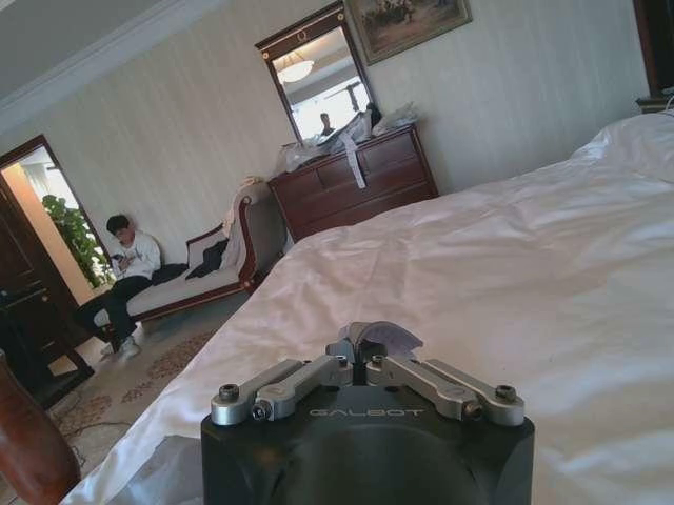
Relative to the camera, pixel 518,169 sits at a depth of 3.2 m.
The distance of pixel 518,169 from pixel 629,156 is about 2.3 m.
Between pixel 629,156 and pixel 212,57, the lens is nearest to pixel 629,156.
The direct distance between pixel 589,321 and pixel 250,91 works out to 3.5 m.
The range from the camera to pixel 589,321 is 0.5 m.
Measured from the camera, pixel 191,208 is 3.9 m away.
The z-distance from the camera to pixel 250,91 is 3.5 m.
